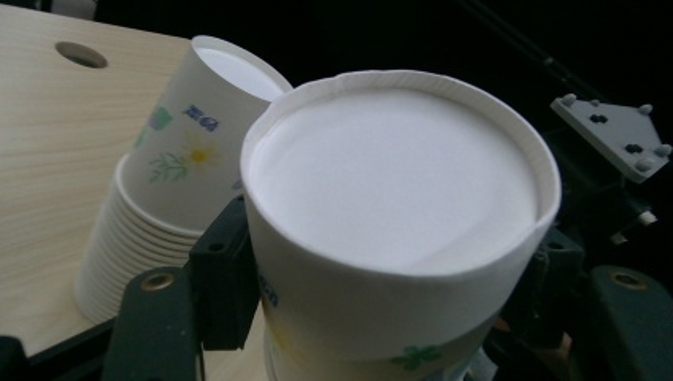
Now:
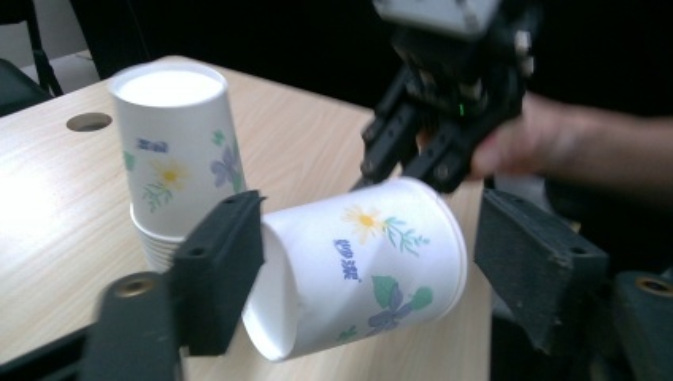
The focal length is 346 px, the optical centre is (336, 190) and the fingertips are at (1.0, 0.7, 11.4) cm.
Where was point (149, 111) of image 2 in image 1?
[225, 88]
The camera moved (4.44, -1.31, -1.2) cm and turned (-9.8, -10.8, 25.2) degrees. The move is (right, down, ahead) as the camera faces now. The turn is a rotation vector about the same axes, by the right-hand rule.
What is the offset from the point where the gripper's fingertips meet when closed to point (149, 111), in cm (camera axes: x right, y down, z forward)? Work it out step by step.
In image 1: (225, 88)
Lens distortion: small
With the camera's turn undone = (225, 88) rotated by (9.8, 10.8, -25.2) degrees = (243, 74)
Parallax in x = 243 − 149 = 94 px
Pixels from centre = 243 − 336 = -93 px
Depth = (focal length × move right − pixels from centre × move ahead) / parallax = (346 × 4.44 − (-93) × (-1.2)) / 94 = (1536.24 − 111.6) / 94 = 1424.64 / 94 = 15.2 cm
Right of the camera = (x − centre x) × depth / focal length = (149 − 336) × 15.2 / 346 = -8.2 cm
Down from the camera = (y − centre y) × depth / focal length = (111 − 190) × 15.2 / 346 = -3.5 cm
Offset = (right, down, depth) − fingertips = (-8.2, -3.5, 15.2) − (1.0, 0.7, 11.4) = (-9.2, -4.2, 3.8) cm
Between the fingers? no
